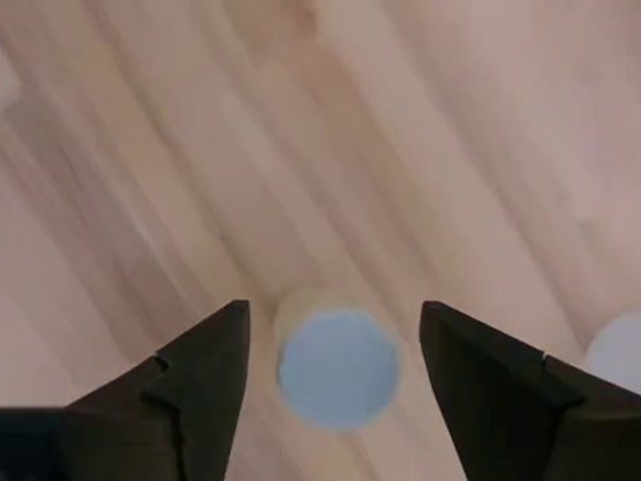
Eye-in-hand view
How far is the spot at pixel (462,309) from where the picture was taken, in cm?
16.9 centimeters
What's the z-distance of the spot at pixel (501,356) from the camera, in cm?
7.6 centimeters
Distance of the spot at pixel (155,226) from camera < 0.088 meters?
no
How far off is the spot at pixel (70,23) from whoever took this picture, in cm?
14.2 centimeters
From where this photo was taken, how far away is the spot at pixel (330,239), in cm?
15.9 centimeters
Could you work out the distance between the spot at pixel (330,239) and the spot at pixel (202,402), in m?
0.098 meters
